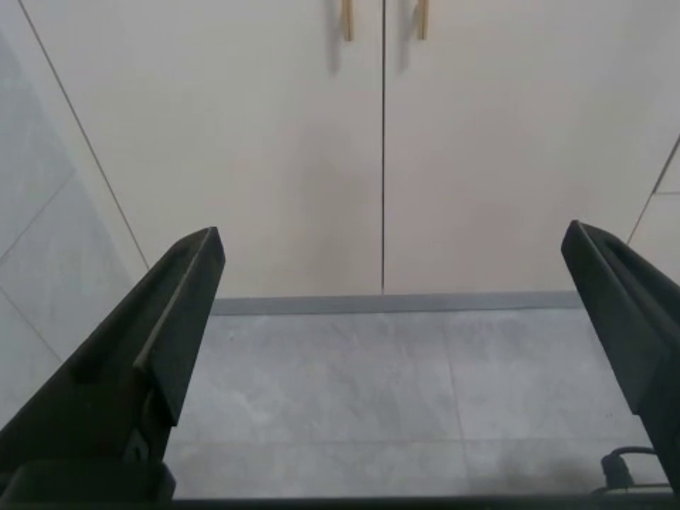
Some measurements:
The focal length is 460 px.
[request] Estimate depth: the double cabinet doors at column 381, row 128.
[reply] 24.4 in
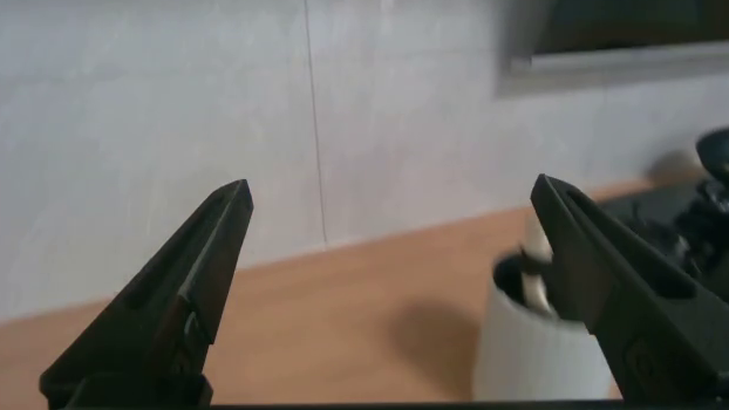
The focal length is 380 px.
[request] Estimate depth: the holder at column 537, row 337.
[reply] 15.5 in
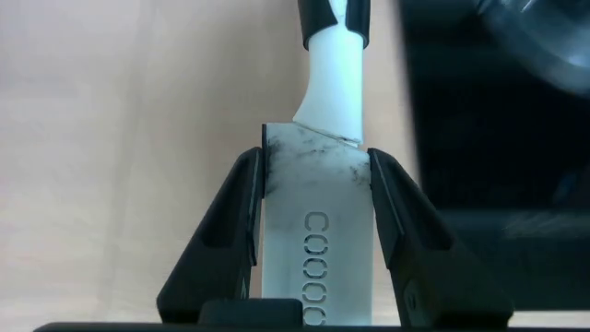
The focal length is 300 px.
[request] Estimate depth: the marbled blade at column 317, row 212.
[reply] 4.6 in
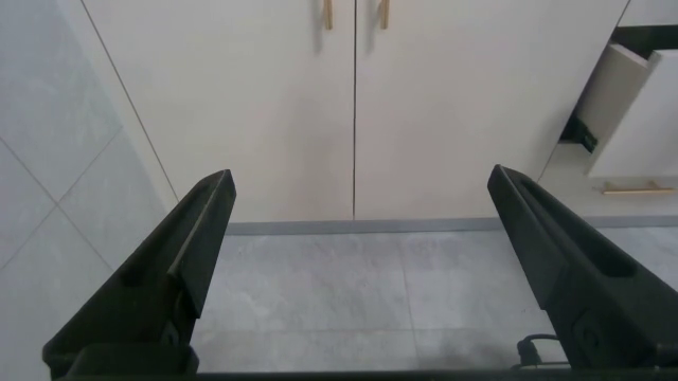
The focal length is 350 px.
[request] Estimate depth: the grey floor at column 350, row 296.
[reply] 32.9 in
